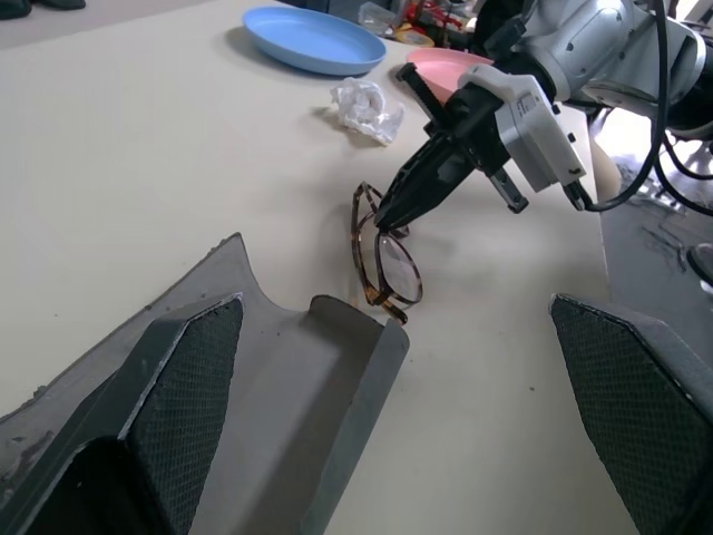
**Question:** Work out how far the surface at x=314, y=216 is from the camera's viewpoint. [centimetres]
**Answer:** Approximately 32.3 cm.

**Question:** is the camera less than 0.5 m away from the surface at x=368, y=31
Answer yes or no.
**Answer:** No.

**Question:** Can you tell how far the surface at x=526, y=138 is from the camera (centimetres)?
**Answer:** Approximately 24.3 cm.

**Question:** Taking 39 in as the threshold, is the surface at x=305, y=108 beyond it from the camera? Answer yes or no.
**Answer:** No.

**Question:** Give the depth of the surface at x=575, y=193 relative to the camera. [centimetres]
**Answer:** Approximately 27.1 cm.

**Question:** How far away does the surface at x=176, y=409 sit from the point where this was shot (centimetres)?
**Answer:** Approximately 6.8 cm.

